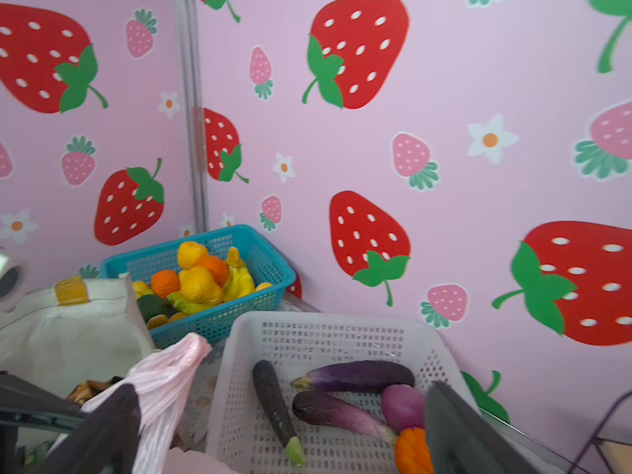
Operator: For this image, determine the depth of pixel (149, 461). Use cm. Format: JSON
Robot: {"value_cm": 18}
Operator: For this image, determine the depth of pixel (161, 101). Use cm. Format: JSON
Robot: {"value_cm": 74}
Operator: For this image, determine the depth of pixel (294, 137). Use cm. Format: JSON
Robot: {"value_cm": 69}
